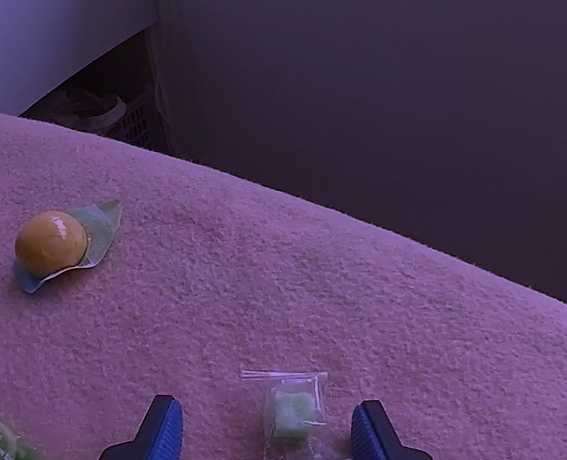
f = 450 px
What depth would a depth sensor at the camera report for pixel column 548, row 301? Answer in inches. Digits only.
5.9
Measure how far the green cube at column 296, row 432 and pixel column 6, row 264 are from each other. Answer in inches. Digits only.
5.4
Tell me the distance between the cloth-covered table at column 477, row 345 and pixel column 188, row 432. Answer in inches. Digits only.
3.9
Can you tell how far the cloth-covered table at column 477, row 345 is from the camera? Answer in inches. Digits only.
5.5
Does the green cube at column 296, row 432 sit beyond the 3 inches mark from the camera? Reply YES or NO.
YES
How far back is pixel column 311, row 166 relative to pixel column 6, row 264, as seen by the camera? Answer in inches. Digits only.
22.7
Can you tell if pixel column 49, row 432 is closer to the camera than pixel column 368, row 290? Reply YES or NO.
YES
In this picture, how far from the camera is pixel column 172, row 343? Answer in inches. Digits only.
5.5
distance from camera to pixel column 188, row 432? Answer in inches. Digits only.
4.7
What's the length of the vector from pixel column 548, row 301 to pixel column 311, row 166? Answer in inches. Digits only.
23.9
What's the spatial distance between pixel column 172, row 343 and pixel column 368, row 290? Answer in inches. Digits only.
2.7
